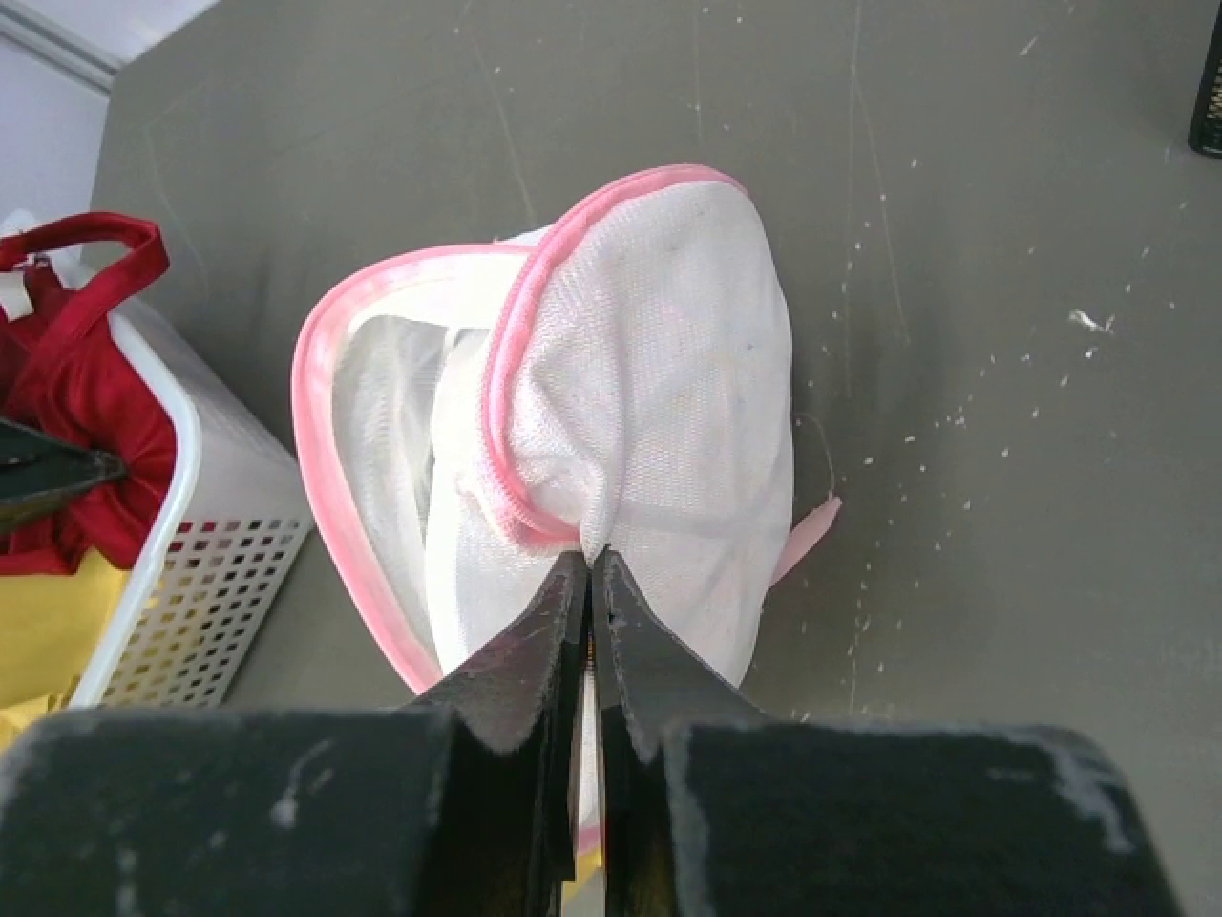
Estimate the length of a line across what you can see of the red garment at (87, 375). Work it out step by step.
Actual size ≈ 18.7 cm
Edge pixels: (87, 214), (87, 549)
Size in pixels = 549 − 214 = 335 px
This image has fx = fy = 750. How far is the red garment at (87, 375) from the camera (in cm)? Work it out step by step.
Distance from the camera = focal length × actual size / size in pixels = 750 × 18.7 / 335 = 41.9 cm
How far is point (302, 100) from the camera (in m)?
0.528
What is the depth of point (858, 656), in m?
0.262
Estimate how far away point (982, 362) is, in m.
0.257
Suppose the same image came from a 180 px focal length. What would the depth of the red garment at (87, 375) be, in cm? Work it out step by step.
Distance from the camera = focal length × actual size / size in pixels = 180 × 18.7 / 335 = 10.0 cm
